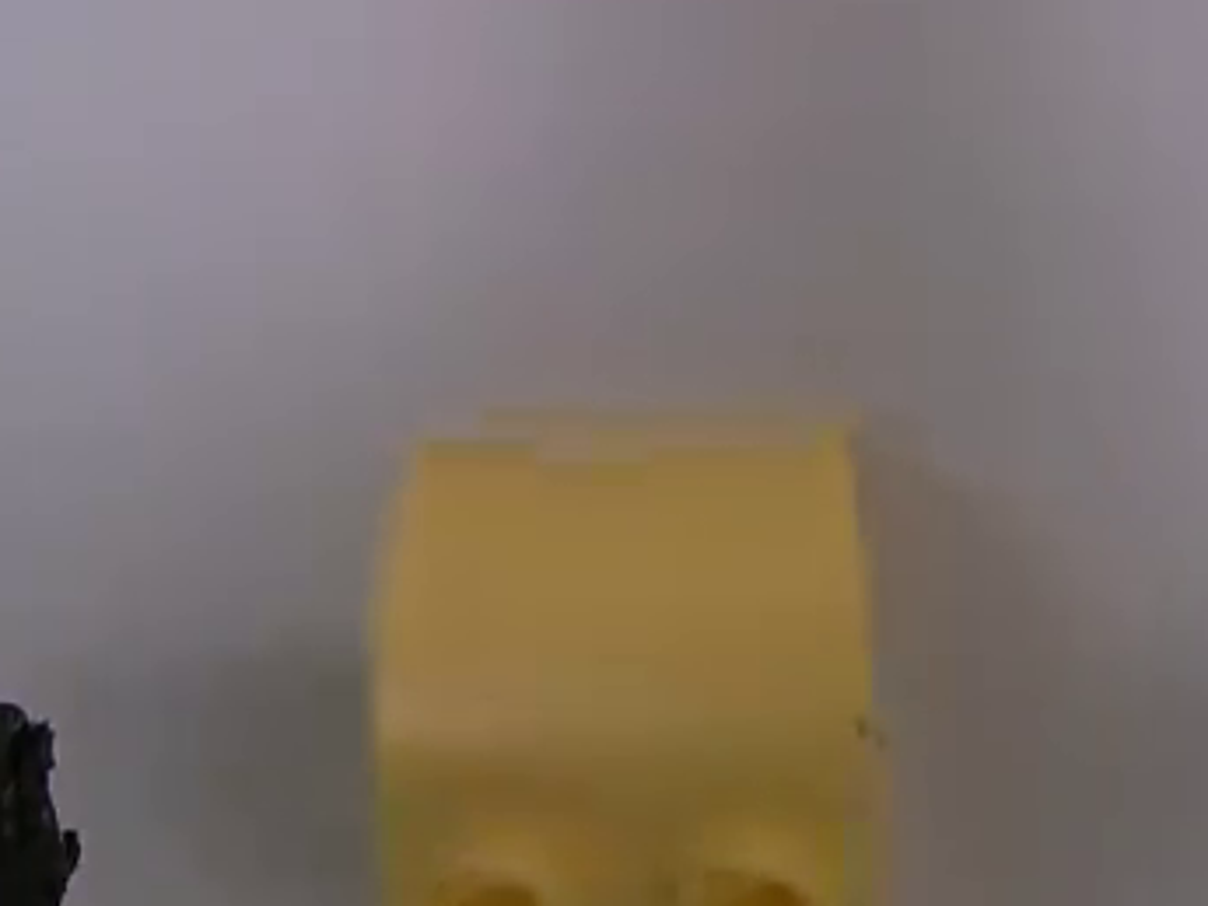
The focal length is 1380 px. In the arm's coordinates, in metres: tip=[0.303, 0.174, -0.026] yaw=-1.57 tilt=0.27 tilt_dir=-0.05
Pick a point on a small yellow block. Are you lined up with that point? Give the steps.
Small yellow block: at (628, 631)
Spot straight below the gripper: (718, 781)
Offset right in the picture ≈ -0.005 m
Offset up in the picture ≈ 0.016 m
Picture right, in the arm's axes = (cos(yaw), sin(yaw)) = (cos(-1.57), sin(-1.57)) = (0.001, -1.000)
Picture up, in the arm's axes = (-sin(yaw), cos(yaw)) = (1.000, 0.001)
Move = offset right × picture right + offset up × picture up = -0.005 × (0.001, -1.000) + 0.016 × (1.000, 0.001) = (0.016, 0.005) m
New position = tip + move = (0.303, 0.174) + (0.016, 0.005) = (0.319, 0.179) m
Distance to move = √(0.016² + 0.005²) = 0.017 m
Lined up (within 0.02 m)? 0.017 < 0.02, so yes
